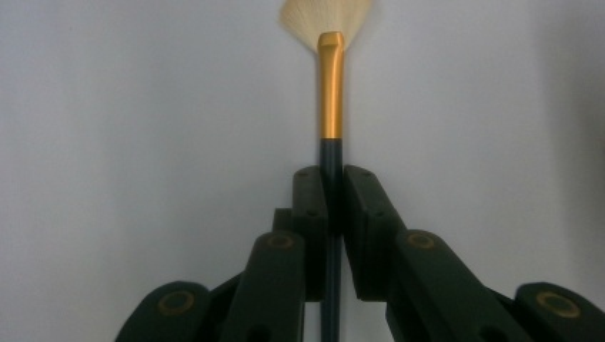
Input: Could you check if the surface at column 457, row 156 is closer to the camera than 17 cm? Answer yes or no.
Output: yes
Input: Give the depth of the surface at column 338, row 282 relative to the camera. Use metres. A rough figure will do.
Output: ~0.10 m
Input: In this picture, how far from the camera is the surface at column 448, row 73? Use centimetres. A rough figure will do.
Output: ~11 cm
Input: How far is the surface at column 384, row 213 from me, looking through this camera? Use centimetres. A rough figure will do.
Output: ~7 cm
